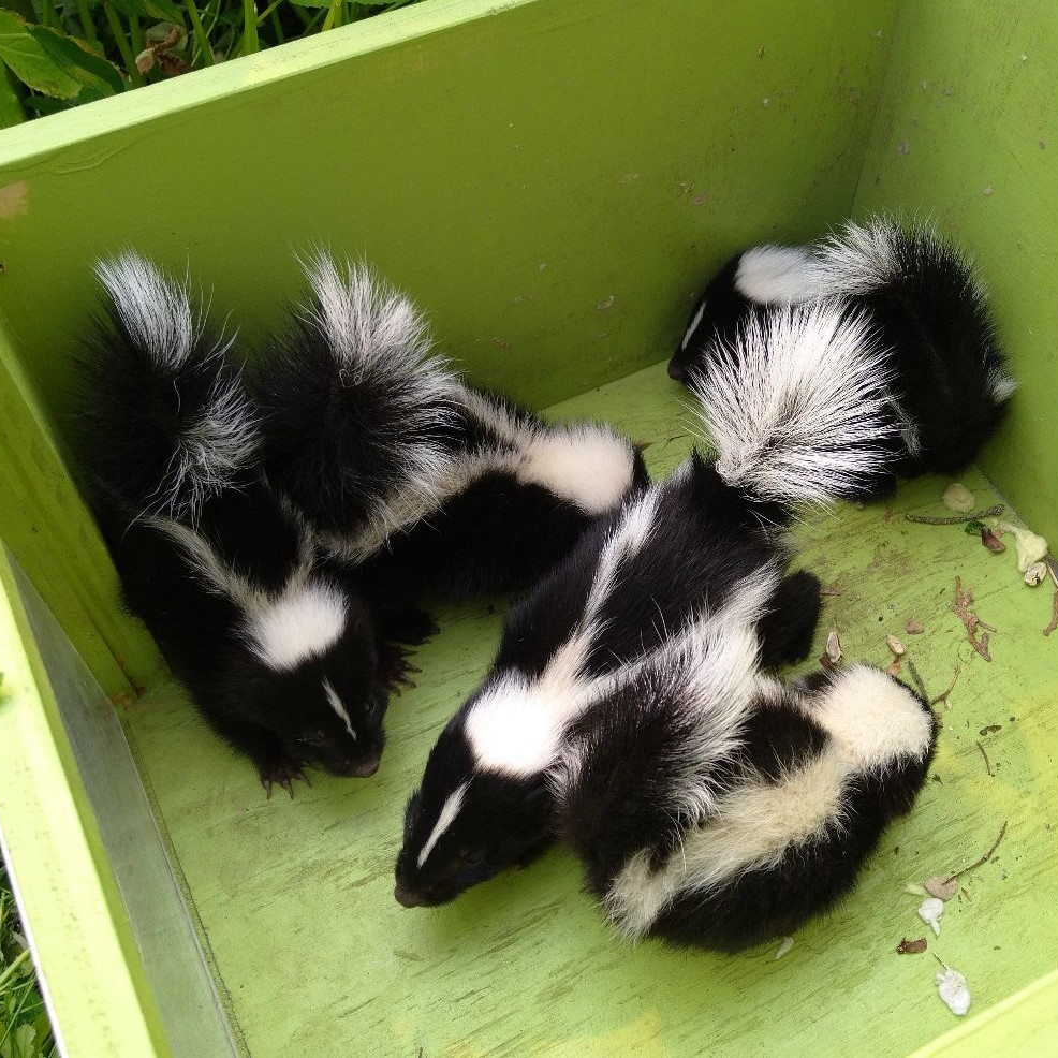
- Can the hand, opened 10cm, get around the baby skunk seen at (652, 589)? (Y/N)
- Y
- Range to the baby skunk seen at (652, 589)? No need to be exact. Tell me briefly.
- Looks like 54cm.
